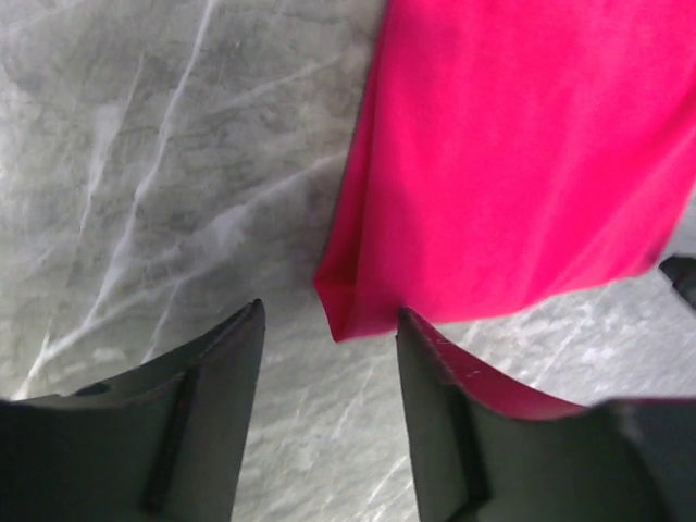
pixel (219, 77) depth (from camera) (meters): 0.115
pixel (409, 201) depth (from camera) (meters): 0.147
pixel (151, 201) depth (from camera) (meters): 0.121
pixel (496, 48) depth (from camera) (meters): 0.138
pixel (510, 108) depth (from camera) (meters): 0.151
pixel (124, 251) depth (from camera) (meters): 0.124
